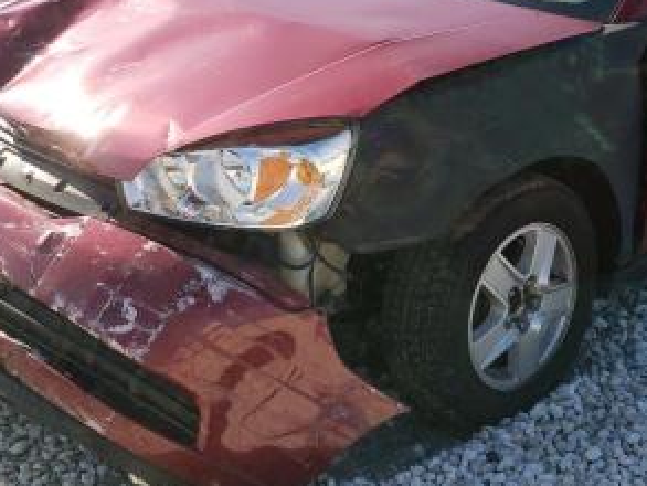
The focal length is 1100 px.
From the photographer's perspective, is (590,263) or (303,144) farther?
(590,263)

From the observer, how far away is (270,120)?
2.45m

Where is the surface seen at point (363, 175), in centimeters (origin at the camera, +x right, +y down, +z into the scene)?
(9, -15, 245)

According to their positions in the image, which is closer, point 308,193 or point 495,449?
point 308,193

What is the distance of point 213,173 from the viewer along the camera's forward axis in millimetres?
2485

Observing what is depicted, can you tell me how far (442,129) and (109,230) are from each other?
79 centimetres

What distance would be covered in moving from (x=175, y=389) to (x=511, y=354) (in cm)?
102

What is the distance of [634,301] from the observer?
12.3 ft

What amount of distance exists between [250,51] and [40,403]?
957mm

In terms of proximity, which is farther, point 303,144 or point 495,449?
point 495,449

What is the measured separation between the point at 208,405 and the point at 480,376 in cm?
80

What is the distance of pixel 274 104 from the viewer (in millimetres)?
2515

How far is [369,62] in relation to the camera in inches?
103

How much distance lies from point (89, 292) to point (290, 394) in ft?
1.59

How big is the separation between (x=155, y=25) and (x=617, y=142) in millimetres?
1299

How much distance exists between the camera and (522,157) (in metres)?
2.71

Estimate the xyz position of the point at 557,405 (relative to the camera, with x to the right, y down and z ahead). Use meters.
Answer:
(0.66, 0.46, 3.11)

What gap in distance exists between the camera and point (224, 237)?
2.56 meters

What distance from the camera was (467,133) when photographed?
2.59 metres

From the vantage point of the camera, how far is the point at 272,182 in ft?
8.06

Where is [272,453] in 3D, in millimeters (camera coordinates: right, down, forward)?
(-107, 460, 2497)
